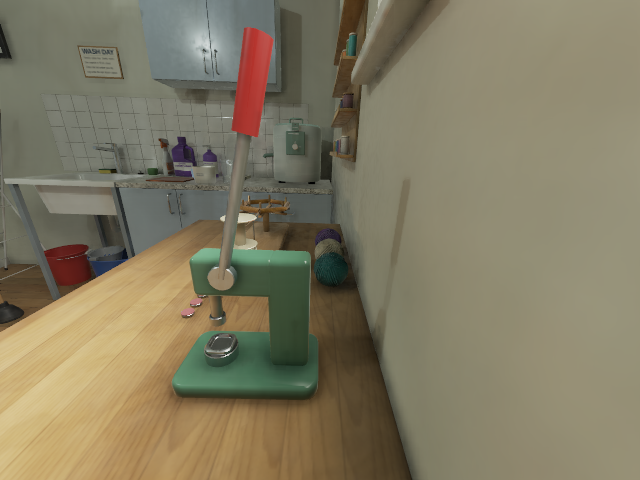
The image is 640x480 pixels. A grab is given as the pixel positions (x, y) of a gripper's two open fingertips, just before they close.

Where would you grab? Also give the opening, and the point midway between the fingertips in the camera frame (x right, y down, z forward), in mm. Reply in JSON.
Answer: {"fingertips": [[173, 319], [201, 311]], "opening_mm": 49, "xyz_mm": [-262, 149, 485]}

